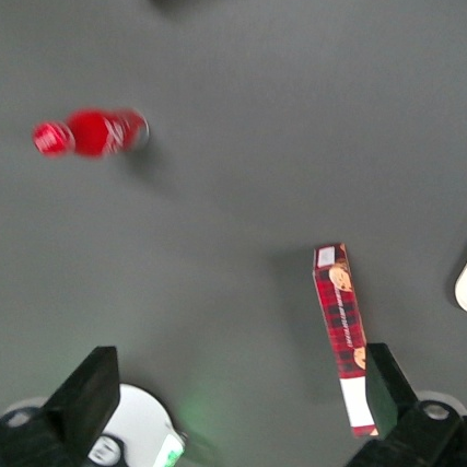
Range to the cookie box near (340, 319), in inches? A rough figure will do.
20 inches
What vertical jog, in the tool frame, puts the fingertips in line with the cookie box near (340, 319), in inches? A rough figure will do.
Down 5 inches
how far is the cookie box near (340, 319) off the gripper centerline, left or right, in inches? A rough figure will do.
Right 4 inches
